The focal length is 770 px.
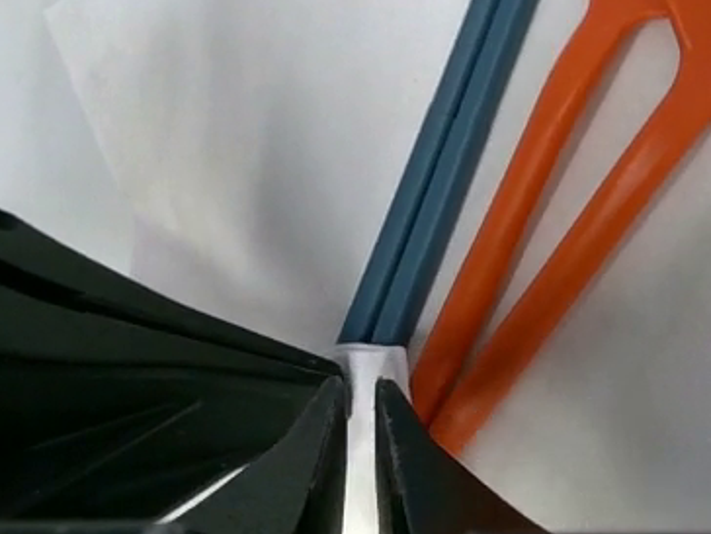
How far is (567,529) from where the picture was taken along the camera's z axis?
142mm

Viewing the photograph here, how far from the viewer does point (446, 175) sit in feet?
0.471

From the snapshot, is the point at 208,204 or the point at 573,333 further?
the point at 208,204

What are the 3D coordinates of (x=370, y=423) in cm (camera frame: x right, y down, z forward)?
(0.3, 3.3, 16.2)

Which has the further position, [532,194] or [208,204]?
[208,204]

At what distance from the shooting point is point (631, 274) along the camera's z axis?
0.125m

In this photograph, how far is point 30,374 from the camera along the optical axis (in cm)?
12.2

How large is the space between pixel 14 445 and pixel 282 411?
0.051 m

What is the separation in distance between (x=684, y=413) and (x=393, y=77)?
8.3 centimetres

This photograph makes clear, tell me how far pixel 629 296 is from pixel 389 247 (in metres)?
0.050

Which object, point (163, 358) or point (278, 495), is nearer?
point (278, 495)

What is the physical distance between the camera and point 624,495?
0.132 m

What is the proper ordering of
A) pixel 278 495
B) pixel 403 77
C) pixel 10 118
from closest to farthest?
pixel 278 495
pixel 403 77
pixel 10 118

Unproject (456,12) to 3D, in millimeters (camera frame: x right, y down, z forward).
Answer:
(18, -46, 141)

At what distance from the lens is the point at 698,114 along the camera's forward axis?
4.35 inches

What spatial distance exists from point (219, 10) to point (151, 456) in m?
0.107

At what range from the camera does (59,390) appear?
0.133 meters

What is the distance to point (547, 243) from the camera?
0.135 m

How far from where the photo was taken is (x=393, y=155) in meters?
0.157

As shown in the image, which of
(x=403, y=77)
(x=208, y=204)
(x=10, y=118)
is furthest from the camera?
(x=10, y=118)

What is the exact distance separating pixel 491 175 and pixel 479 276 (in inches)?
0.74

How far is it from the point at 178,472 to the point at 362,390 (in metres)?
0.042

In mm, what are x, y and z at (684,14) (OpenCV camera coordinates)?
(46, -35, 107)
